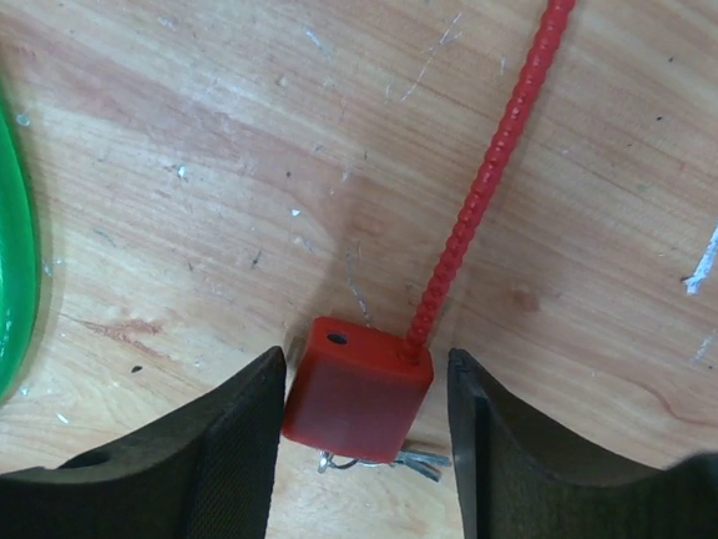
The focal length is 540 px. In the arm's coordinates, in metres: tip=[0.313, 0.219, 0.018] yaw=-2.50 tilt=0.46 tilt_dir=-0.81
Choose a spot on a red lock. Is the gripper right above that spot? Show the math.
Red lock: pixel (357, 394)
Spot straight below the gripper: (368, 362)
Error right in the image ≈ -0.002 m
Error up in the image ≈ -0.001 m
Image right, in the arm's axes = (cos(yaw), sin(yaw)) = (cos(-2.50), sin(-2.50)) = (-0.801, -0.598)
Image up, in the arm's axes = (-sin(yaw), cos(yaw)) = (0.598, -0.801)
Move = error right × image right + error up × image up = -0.002 × (-0.801, -0.598) + (-0.001) × (0.598, -0.801) = (0.001, 0.002) m
Target = tip + move = (0.313, 0.219) + (0.001, 0.002) = (0.314, 0.221) m
Distance to move = √(0.001² + 0.002²) = 0.002 m
Lined up (within 0.02 m)? 0.002 < 0.02, so yes
